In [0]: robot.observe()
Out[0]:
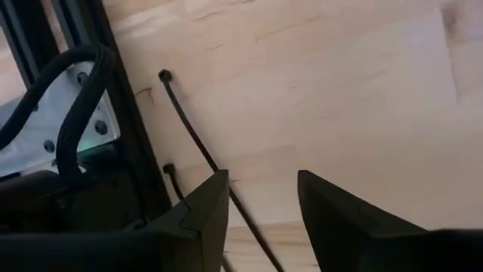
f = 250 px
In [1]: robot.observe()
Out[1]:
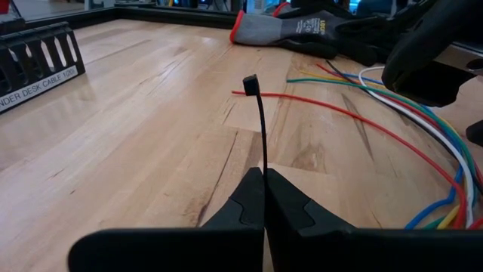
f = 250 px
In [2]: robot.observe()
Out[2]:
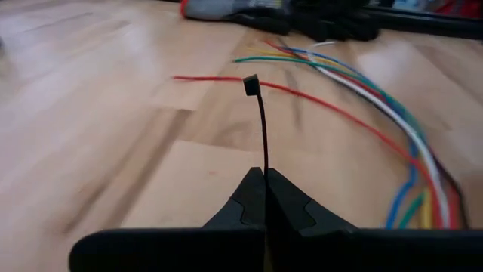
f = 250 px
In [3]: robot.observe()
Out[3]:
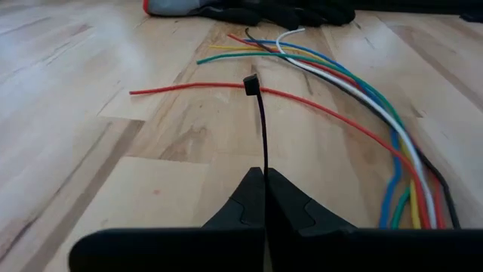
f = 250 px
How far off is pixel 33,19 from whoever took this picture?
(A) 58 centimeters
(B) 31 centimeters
(B)
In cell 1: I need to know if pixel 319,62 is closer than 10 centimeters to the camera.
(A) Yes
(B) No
(B)
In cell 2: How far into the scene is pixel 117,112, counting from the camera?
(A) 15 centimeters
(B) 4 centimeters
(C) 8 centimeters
(A)
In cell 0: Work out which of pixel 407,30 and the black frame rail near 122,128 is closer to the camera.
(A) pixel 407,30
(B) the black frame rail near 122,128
(A)
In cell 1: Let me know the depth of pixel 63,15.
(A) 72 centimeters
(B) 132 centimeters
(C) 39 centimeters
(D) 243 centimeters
(C)
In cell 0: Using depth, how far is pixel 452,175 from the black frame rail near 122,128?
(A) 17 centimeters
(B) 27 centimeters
(A)
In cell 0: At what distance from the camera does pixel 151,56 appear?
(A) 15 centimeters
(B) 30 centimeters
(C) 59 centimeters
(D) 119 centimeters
(A)
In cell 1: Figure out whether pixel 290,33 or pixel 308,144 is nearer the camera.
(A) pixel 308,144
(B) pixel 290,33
(A)
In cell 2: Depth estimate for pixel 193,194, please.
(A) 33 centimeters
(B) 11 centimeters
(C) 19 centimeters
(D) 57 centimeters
(B)
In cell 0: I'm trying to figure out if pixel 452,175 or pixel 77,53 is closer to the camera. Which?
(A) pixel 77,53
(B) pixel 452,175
(B)
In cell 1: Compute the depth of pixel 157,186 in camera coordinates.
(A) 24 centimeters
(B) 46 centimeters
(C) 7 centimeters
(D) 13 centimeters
(D)
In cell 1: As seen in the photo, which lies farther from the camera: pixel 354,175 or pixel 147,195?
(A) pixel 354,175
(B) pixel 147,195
(A)
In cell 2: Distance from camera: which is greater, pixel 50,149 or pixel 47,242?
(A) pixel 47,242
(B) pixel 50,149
(B)
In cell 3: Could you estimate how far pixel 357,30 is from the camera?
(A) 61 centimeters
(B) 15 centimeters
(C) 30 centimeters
(C)
